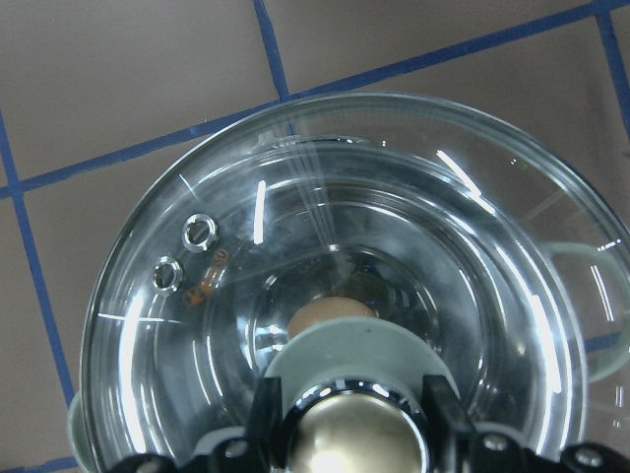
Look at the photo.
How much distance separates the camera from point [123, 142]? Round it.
0.37 meters
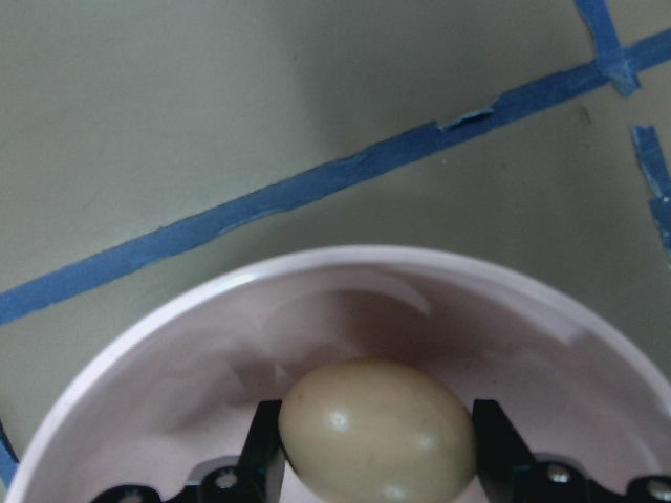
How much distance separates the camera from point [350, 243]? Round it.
0.16 meters
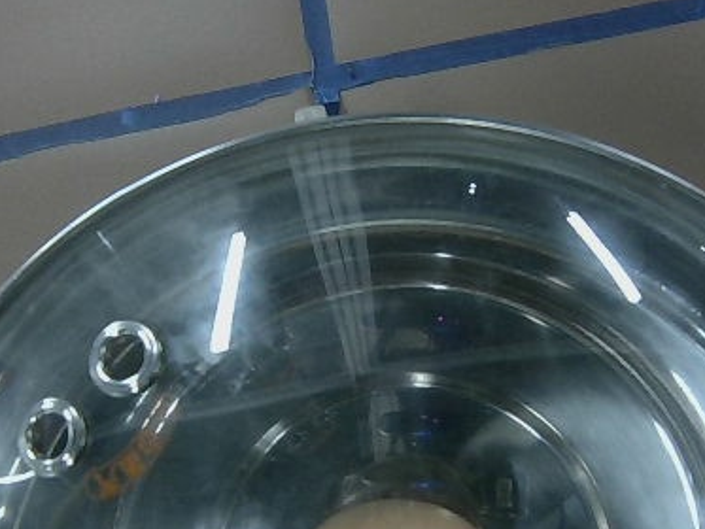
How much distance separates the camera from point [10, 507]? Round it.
0.21 meters
